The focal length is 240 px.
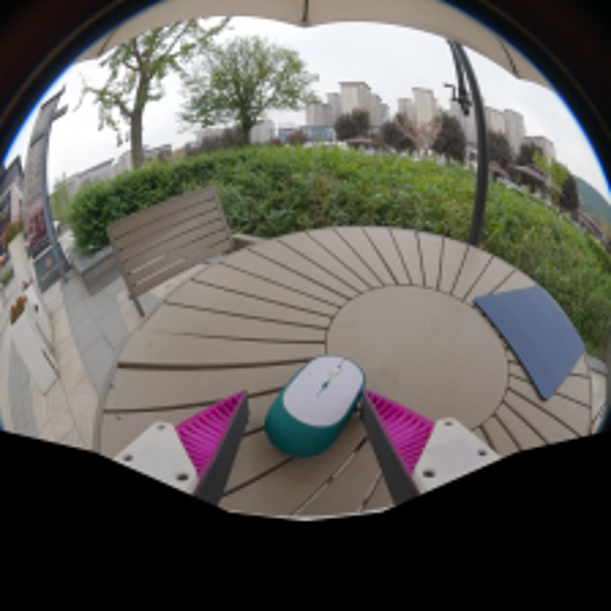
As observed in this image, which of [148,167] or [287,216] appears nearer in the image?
[287,216]

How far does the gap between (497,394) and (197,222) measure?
96.8cm

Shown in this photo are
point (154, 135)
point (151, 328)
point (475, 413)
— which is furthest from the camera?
point (154, 135)

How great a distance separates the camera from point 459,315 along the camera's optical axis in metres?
0.28

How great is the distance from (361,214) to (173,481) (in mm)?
1825

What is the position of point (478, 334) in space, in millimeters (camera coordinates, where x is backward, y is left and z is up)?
(-246, -223, -38)

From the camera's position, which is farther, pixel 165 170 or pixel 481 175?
pixel 165 170

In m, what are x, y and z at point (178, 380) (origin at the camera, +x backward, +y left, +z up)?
(-0.220, 0.136, -0.081)

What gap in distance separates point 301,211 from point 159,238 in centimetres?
139.7

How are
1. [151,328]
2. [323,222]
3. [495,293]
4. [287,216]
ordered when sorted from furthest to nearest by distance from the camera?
[287,216]
[323,222]
[495,293]
[151,328]

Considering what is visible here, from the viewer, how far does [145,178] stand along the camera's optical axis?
7.093 ft

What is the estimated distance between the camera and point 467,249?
1.501 feet

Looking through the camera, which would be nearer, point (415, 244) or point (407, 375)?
point (407, 375)

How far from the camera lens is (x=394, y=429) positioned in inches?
4.12

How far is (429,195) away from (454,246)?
1.16 metres

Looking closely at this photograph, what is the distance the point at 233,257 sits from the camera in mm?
453

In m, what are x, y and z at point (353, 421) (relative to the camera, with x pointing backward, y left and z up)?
(-0.180, -0.039, -0.097)

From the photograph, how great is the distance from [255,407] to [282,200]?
2.11 metres

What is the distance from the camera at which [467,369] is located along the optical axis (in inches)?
8.18

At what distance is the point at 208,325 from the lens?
0.950ft

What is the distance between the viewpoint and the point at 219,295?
0.34 m

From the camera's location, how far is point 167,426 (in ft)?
0.29

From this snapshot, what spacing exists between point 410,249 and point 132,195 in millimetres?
3111
